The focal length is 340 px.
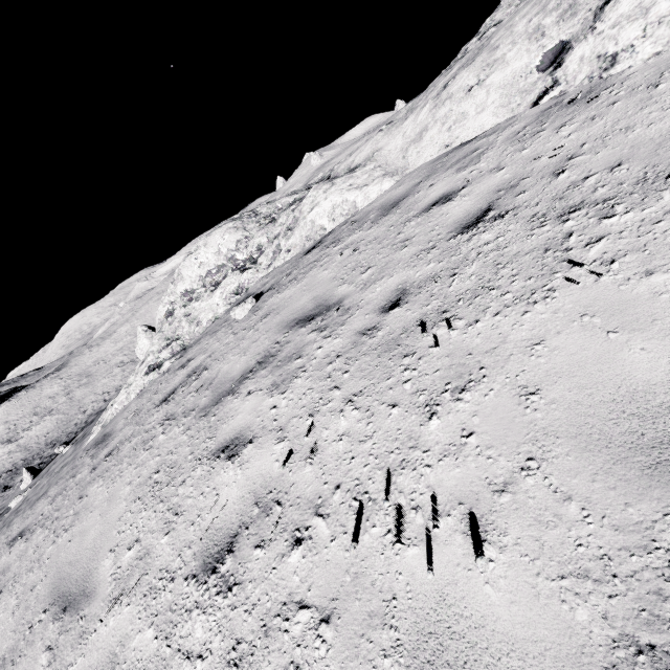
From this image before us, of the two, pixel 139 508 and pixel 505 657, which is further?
pixel 139 508

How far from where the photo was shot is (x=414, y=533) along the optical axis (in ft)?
6.46

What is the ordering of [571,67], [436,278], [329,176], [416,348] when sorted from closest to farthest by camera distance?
[416,348], [436,278], [571,67], [329,176]

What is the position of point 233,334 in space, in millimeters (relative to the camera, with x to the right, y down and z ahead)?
(-1906, -10, 6320)

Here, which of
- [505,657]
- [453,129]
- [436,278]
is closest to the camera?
[505,657]

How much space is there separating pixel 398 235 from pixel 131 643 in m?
5.12

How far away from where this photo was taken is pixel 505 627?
150 cm

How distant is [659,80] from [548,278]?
292 cm

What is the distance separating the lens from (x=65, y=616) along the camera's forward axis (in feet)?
11.5

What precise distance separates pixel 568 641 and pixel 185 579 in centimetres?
276

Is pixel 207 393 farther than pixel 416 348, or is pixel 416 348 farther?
pixel 207 393

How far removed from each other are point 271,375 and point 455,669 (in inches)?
124

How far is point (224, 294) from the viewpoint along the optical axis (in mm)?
9055

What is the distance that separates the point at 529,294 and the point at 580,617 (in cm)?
195

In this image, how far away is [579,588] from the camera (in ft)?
4.71

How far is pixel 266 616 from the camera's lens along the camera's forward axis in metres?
2.20

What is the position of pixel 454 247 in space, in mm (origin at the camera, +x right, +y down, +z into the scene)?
(1306, -953, 3650)

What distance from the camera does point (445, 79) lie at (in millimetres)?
7688

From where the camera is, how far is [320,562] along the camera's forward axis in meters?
2.20

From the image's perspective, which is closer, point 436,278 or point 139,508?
point 436,278

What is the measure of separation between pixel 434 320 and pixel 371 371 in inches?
28.9

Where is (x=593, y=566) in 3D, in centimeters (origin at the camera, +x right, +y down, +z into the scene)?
(112, 101, 145)

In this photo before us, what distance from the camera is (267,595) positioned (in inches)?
90.0
